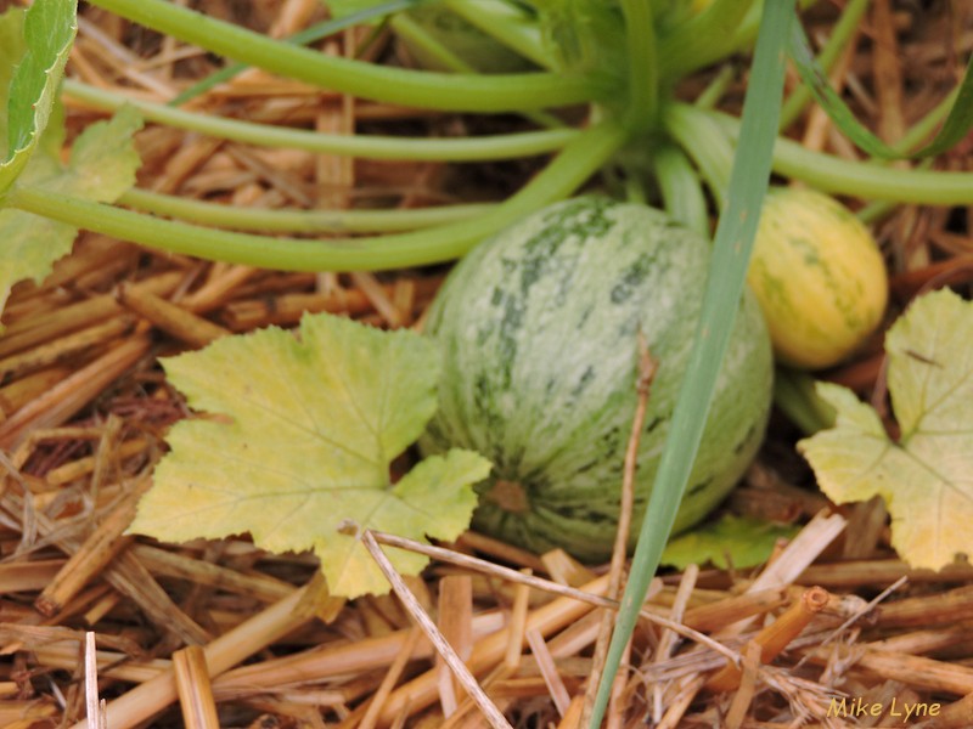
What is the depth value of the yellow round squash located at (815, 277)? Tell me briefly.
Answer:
Roughly 77.7 centimetres.
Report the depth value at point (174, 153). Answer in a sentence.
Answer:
The depth is 87.0 centimetres.
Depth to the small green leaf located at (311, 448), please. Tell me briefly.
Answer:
Maybe 68.8 centimetres.
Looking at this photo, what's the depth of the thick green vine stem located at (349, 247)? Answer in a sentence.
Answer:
It's 74.7 centimetres away.
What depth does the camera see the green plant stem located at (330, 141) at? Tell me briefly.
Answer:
Close to 80.6 centimetres.
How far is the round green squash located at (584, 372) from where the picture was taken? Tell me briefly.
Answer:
70.5 centimetres.
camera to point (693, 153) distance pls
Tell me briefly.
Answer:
About 80.7 centimetres from the camera.
